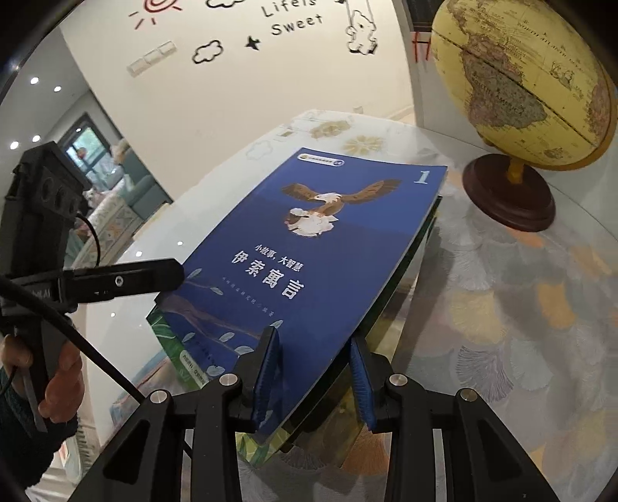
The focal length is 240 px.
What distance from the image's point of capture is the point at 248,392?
0.238 ft

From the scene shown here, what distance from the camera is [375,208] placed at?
0.16 metres

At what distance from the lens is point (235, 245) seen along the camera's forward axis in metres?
0.19

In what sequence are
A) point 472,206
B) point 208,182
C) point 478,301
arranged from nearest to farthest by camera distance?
point 478,301, point 472,206, point 208,182

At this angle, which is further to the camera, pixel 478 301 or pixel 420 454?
pixel 478 301

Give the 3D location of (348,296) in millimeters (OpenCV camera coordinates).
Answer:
(20, 13, 131)

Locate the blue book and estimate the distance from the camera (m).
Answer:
[309, 247], 0.163 m

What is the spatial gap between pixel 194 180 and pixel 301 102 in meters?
0.83

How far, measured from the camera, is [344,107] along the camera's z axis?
144.7 centimetres

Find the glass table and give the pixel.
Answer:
(502,309)

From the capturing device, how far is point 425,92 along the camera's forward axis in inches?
10.83

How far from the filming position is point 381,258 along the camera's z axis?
0.14 metres

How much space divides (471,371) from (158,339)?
0.25 metres

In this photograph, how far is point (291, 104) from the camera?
3.978ft

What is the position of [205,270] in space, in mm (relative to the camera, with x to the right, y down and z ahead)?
(-87, -3, 181)

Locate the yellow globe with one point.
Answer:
(525, 81)

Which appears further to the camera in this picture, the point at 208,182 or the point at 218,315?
the point at 208,182

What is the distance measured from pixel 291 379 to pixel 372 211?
12.3 cm

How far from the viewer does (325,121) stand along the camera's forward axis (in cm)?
45.4

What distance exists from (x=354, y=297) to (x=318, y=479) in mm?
137
